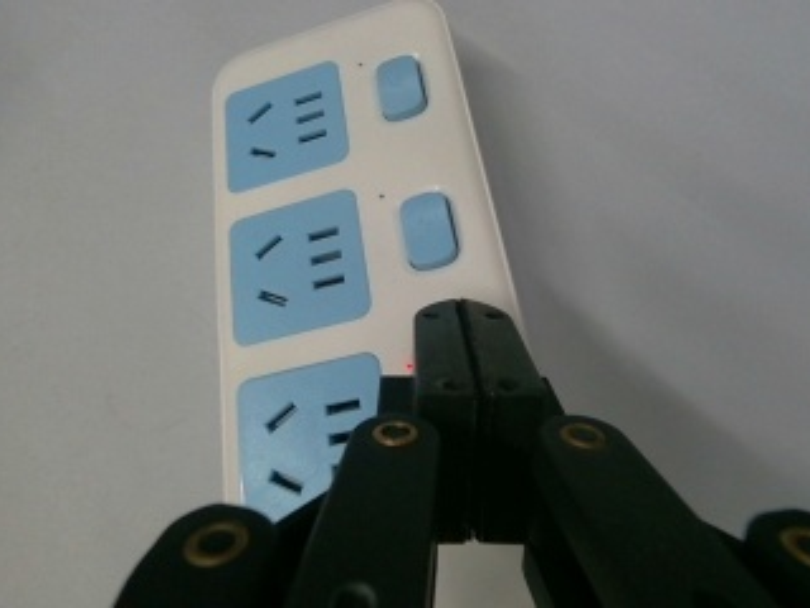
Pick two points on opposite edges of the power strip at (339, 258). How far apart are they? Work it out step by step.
Real size: about 7.0 cm
Opposite edges: (219, 264), (502, 252)
Size in the image = sqrt((502 - 219)^2 + (264 - 252)^2) = 283 px
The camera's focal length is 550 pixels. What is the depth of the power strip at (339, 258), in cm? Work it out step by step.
Distance from the camera = focal length * real size / size in the image = 550 * 7.0 / 283 = 13.6 cm
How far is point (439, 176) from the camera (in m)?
0.13
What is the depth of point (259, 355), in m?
0.13
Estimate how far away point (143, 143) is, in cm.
20.1
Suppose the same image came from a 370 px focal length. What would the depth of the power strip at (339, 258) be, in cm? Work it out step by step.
Distance from the camera = focal length * real size / size in the image = 370 * 7.0 / 283 = 9.2 cm
